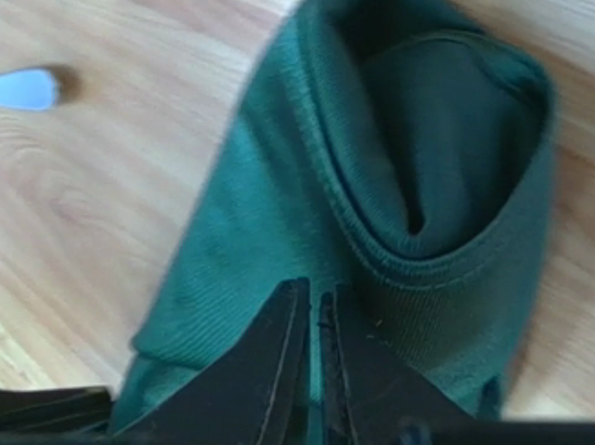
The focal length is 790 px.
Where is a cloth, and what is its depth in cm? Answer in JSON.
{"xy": [376, 192], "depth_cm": 15.3}
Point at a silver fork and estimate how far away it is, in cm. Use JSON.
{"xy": [24, 90], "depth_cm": 26.8}
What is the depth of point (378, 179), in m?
0.153
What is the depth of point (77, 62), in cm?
25.4
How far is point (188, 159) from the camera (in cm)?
23.0
